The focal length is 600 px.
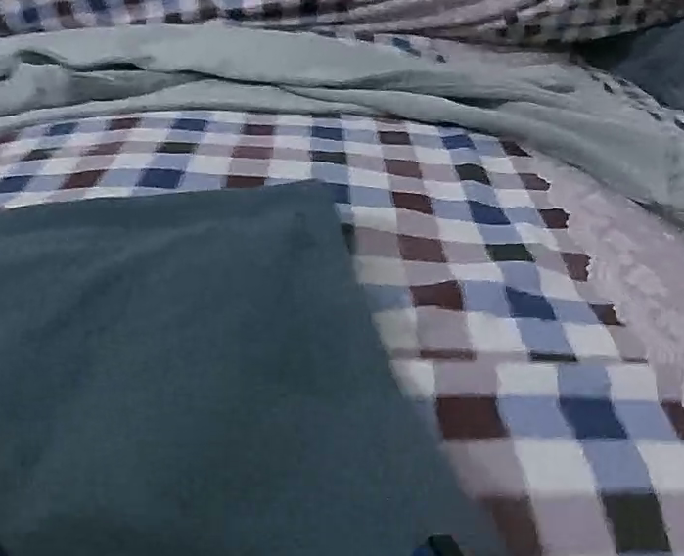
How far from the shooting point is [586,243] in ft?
1.15

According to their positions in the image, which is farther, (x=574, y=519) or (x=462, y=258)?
(x=462, y=258)

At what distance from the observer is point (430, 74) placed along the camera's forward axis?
50.2 cm

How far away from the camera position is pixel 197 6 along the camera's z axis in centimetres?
73.4

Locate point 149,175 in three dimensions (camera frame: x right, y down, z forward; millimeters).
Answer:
(-113, -64, 347)

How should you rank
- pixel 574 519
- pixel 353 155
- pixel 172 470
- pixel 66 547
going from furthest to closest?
pixel 353 155 > pixel 574 519 > pixel 172 470 > pixel 66 547

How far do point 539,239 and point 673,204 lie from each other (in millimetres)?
132

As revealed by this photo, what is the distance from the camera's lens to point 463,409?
0.673 ft

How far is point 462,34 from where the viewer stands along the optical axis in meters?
0.79

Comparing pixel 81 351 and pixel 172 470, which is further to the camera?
pixel 81 351

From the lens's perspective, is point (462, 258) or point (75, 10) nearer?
point (462, 258)

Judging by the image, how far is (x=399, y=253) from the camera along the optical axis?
31.1cm

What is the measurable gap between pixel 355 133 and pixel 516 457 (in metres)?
0.31

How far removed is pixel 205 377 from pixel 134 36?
1.706ft

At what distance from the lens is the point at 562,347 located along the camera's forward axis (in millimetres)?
259

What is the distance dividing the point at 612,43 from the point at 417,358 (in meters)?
0.86

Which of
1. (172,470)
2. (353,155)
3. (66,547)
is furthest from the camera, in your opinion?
(353,155)

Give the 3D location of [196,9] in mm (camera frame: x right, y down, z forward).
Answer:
(-175, -367, 735)

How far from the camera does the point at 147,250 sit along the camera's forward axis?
0.22 metres

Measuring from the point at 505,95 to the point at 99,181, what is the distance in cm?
34.2

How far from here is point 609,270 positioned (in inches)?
12.93

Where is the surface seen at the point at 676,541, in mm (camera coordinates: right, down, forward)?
(113, 76, 159)

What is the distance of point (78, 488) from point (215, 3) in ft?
2.43
